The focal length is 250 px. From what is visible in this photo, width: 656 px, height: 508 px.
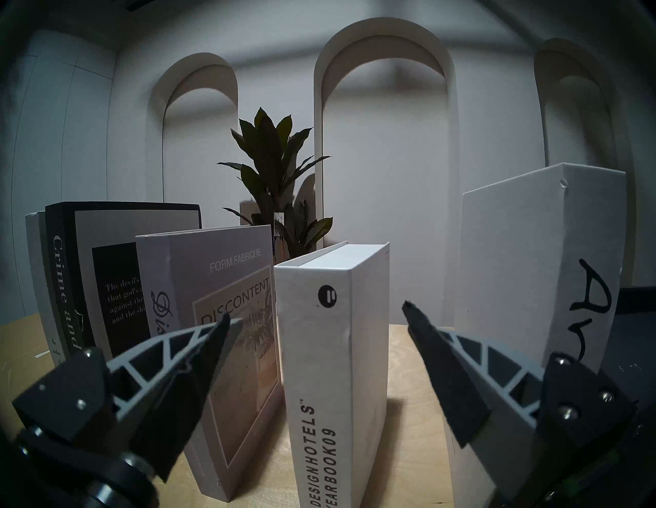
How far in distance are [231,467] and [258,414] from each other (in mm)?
67

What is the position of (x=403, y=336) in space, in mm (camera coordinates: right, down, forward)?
(163, 170, 506)

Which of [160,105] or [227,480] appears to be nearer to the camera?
[227,480]

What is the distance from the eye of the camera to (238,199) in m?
1.731

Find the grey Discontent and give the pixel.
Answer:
(241, 369)

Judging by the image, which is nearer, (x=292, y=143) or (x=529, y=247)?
(x=529, y=247)

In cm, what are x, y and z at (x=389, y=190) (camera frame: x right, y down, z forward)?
(40.8, -40.6, 153.7)

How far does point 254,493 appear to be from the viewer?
196 millimetres

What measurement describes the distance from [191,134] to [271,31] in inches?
36.33

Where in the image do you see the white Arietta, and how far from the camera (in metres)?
(532, 269), 0.115 metres

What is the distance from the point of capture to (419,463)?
0.225m

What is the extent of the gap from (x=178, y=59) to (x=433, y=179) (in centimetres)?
194.4

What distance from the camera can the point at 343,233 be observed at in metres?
1.641

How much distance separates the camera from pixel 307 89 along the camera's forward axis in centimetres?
136.5

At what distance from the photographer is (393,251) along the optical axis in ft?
5.198

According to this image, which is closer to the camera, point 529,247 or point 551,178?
point 551,178

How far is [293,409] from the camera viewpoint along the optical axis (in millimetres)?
157

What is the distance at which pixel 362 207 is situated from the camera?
5.215 feet

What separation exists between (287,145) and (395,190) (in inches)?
28.17
